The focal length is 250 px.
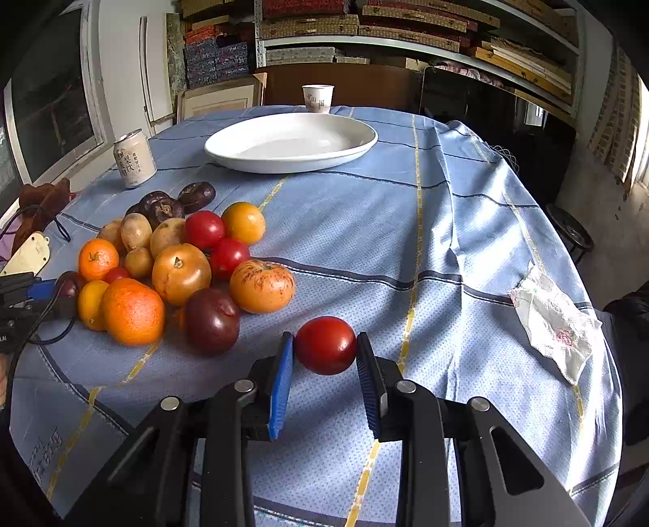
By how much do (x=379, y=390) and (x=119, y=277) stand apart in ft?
0.679

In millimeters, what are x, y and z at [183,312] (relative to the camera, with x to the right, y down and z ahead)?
(-82, 21, 126)

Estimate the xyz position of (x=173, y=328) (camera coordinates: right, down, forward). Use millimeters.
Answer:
(-104, 35, 145)

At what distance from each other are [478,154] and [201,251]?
0.498 m

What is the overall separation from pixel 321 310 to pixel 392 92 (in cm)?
134.4

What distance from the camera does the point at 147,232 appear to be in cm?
18.2

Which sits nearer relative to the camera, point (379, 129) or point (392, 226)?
point (392, 226)

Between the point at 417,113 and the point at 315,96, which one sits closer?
the point at 315,96

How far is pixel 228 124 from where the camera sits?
0.508m

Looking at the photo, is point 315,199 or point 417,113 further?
point 417,113

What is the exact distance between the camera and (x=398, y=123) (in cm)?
50.2

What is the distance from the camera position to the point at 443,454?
0.045 m

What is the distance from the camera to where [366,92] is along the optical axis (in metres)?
1.046

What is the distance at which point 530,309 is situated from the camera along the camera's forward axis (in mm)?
149

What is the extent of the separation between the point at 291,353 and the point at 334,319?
28 millimetres

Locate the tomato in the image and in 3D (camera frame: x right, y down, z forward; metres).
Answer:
(325, 344), at (-0.001, 0.032, 0.114)

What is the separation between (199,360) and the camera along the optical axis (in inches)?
5.17

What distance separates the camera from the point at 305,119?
40.7 cm
